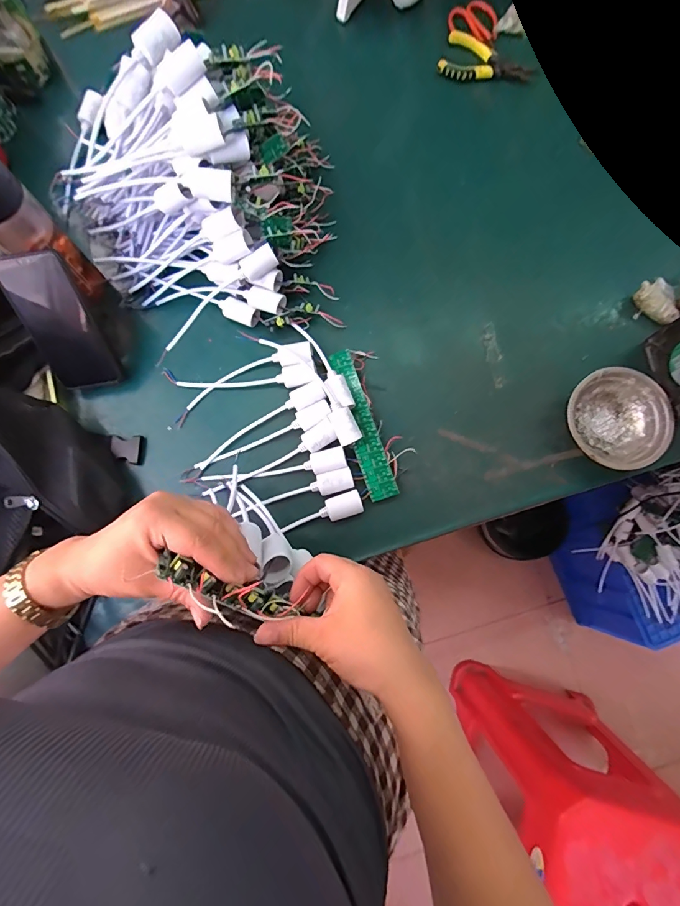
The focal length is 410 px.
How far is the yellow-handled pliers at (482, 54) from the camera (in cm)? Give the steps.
Edge pixels: (448, 41), (533, 75)
Physical size across the line of sight ~ 14.5 cm
Size in the image = sqrt((533 - 448)**2 + (75 - 41)**2) = 92 px
Depth = focal length * physical size / size in the image = 410 * 14.5 / 92 = 64.6 cm
